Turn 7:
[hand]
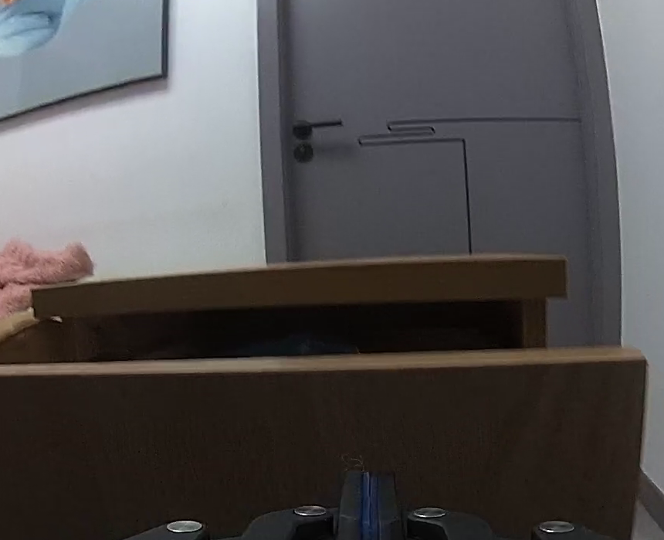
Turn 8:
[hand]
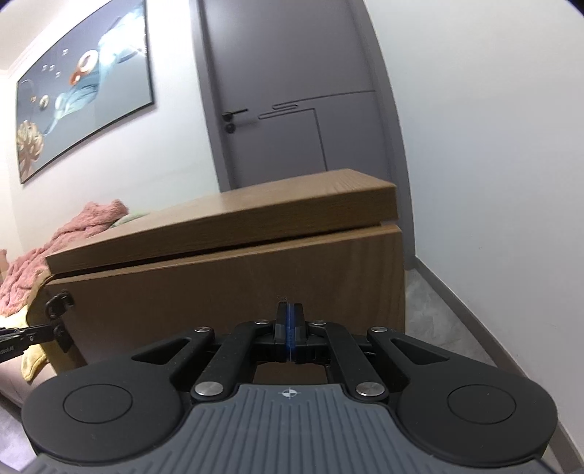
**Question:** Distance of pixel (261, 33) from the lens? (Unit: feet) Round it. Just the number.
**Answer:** 4

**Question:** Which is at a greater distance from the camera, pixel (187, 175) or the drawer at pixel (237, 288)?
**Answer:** pixel (187, 175)

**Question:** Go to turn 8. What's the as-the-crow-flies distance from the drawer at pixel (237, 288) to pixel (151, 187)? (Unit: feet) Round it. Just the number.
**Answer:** 5

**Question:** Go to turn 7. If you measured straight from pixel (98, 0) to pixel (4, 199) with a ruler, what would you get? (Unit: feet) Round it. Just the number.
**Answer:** 2

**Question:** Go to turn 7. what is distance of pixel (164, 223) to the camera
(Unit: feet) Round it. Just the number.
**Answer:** 5

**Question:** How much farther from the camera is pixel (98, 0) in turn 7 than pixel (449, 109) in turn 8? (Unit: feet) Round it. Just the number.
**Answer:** 3

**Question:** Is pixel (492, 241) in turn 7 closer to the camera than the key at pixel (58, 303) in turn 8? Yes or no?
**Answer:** No

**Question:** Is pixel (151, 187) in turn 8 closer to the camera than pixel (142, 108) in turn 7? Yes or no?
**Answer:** Yes

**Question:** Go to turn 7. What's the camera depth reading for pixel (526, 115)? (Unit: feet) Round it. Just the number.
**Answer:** 5

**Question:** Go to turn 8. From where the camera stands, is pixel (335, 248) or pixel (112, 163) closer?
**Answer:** pixel (335, 248)

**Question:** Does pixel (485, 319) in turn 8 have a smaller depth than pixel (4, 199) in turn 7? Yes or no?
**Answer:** Yes

